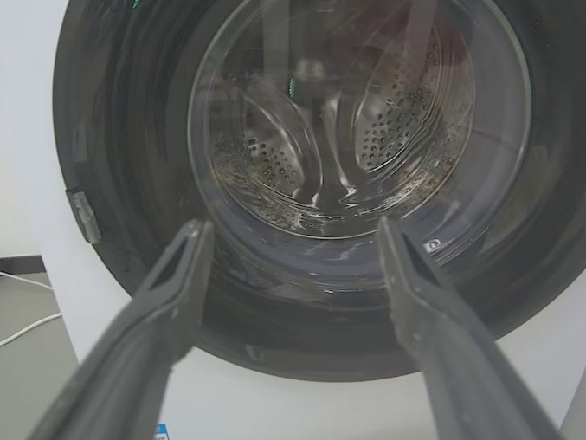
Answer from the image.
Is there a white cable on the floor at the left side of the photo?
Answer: Yes, a white cable lies on the floor at the left.
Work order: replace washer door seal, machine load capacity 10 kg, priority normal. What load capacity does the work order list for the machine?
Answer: 10 kg
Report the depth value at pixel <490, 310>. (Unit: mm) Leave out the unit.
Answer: 418
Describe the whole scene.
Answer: A gripper with two grey fingers is held in front of a white front-loading washing machine. The machine's round, dark-rimmed door is closed, and a metal drum with holes shows through the glass. At the left, a white cable lies on a grey floor beside a pale wall.
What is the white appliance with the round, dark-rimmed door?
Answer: It is a front-loading washing machine.
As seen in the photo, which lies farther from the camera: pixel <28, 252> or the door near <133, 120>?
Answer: pixel <28, 252>
